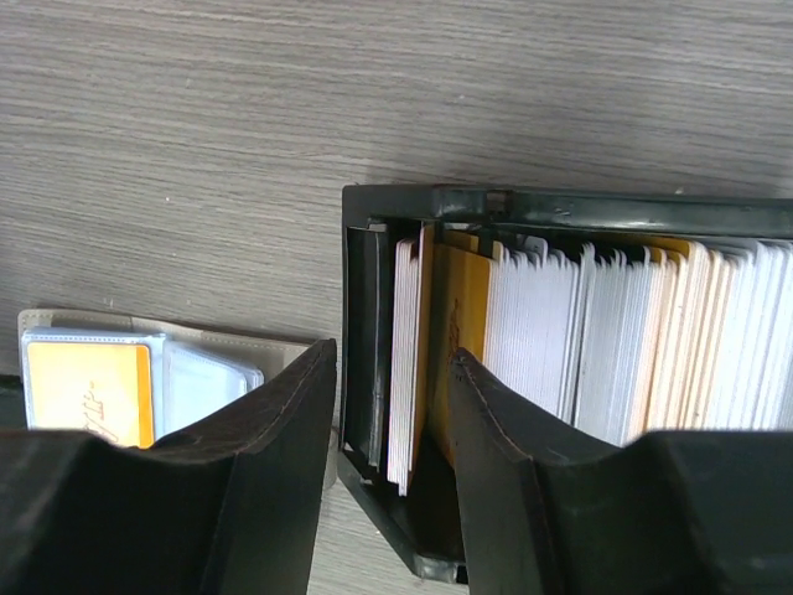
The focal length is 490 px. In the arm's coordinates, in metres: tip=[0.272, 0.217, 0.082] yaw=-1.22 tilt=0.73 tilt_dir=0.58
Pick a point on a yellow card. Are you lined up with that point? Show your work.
Yellow card: pixel (92, 387)
Going straight down, the gripper lands at: (397, 345)
Offset right in the picture ≈ -0.155 m
Offset up in the picture ≈ -0.039 m
Picture right, in the arm's axes = (cos(yaw), sin(yaw)) = (cos(-1.22), sin(-1.22)) = (0.344, -0.939)
Picture up, in the arm's axes = (-sin(yaw), cos(yaw)) = (0.939, 0.344)
Move = offset right * picture right + offset up * picture up = -0.155 * (0.344, -0.939) + (-0.039) * (0.939, 0.344) = (-0.090, 0.132) m
Target = tip + move = (0.272, 0.217) + (-0.090, 0.132) = (0.182, 0.349) m
Distance to move = sqrt((-0.090)^2 + 0.132^2) = 0.160 m
Lined up (within 0.02 m)? 0.160 >= 0.02, so no
